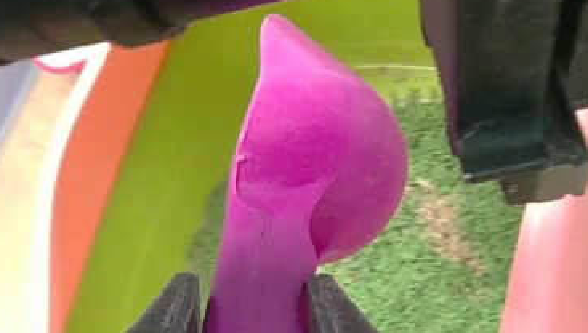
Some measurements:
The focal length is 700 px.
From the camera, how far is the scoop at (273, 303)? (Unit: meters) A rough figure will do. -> 0.13 meters
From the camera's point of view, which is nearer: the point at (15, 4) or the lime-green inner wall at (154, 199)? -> The point at (15, 4)
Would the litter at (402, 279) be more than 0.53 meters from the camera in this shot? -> No
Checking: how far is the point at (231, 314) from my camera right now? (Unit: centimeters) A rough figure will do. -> 13 centimeters
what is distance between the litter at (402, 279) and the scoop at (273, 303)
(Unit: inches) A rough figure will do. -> 10 inches
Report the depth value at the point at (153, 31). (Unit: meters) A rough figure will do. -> 0.09 meters
